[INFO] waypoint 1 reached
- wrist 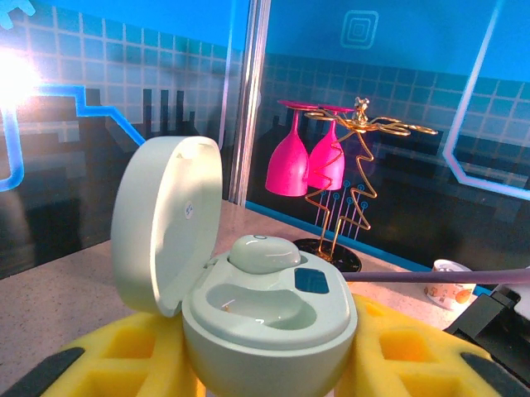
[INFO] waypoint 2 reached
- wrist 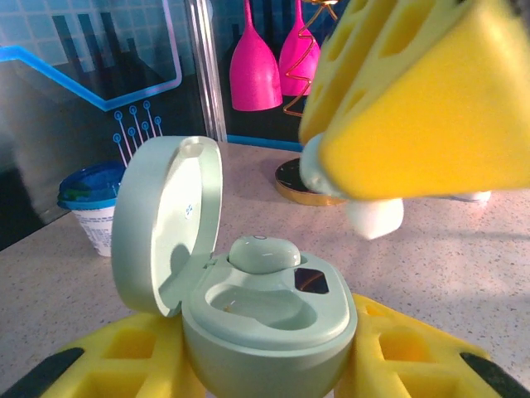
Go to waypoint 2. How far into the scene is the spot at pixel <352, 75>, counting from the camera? around 3.0 inches
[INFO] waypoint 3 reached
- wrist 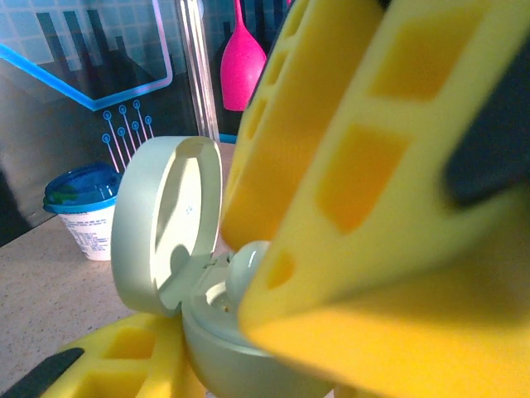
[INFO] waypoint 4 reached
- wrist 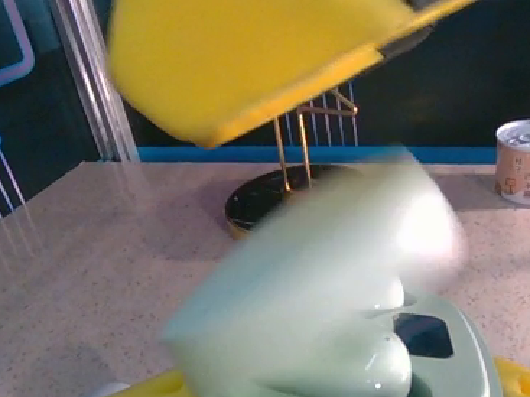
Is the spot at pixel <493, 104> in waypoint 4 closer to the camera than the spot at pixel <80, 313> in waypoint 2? no
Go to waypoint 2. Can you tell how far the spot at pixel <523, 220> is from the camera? around 17.8 inches
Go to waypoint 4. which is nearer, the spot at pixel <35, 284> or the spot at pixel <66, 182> the spot at pixel <35, 284>
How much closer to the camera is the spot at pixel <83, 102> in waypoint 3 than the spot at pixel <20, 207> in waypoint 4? 7.0 inches
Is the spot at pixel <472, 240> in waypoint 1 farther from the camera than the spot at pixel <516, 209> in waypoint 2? yes
